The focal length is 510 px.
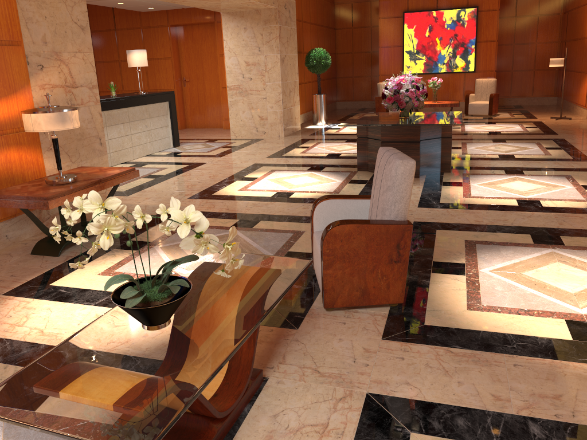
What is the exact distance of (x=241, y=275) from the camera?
267 centimetres

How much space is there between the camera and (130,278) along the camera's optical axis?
2.04 metres

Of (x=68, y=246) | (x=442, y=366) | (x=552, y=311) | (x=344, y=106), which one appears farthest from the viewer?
(x=344, y=106)

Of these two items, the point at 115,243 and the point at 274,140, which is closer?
the point at 115,243

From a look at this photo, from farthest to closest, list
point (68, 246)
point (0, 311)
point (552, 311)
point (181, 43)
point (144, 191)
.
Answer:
point (181, 43), point (144, 191), point (68, 246), point (0, 311), point (552, 311)

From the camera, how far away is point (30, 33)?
5.00m

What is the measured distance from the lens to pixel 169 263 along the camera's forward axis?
2.27 metres

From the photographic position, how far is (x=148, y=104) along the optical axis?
31.8 ft

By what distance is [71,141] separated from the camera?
18.4 ft

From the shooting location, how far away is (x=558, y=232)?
4.54m

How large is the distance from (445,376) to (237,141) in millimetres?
8955

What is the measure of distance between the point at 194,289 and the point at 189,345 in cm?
53

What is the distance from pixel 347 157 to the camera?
861cm

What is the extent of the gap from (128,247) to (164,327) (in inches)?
106

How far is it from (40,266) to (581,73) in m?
13.0

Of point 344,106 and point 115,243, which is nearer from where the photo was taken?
point 115,243

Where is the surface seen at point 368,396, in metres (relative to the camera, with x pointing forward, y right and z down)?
(2.43, 0.36, 0.94)

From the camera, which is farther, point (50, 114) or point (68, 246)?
point (68, 246)

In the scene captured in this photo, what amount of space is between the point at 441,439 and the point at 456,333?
2.99ft

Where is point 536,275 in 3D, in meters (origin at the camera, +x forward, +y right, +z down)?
(3.67, 1.76, 0.55)

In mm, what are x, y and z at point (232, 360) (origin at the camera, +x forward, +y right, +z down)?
(2472, -297, 781)

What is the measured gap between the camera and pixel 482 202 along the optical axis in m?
5.57

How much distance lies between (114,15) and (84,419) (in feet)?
44.5
